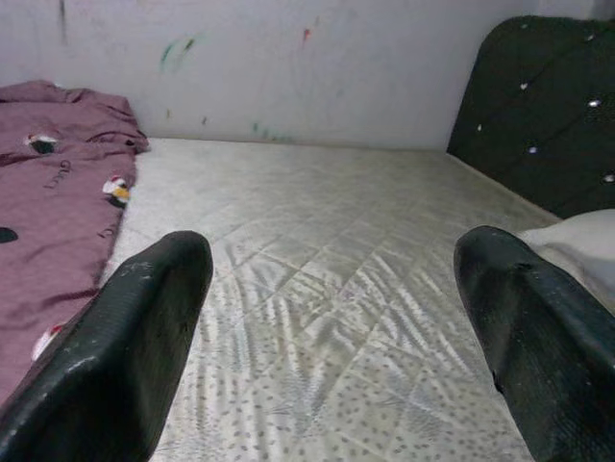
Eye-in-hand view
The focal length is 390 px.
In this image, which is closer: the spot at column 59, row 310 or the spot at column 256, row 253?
The spot at column 59, row 310.
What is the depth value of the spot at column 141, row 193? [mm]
949 mm.
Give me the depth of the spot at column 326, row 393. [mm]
534 mm.
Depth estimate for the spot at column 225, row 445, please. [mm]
454 mm.
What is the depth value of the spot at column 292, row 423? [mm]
489 mm.
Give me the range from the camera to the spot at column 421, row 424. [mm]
512 mm.
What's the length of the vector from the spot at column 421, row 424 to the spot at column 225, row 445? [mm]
252 mm.
